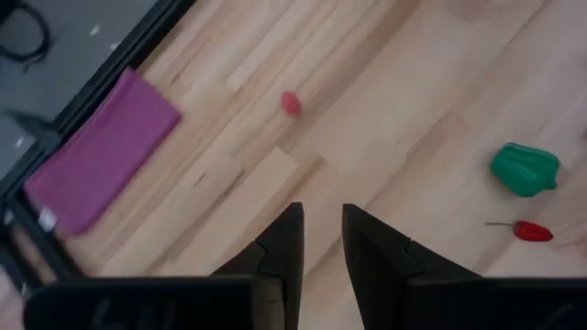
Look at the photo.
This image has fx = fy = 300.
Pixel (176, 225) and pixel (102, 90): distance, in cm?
23.0
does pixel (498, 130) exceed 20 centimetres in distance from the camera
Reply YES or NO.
YES
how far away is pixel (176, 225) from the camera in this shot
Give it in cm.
38.8
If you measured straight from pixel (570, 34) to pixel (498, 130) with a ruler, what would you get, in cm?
14.1
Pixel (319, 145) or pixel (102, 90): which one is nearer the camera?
pixel (319, 145)
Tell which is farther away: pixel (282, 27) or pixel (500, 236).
pixel (282, 27)
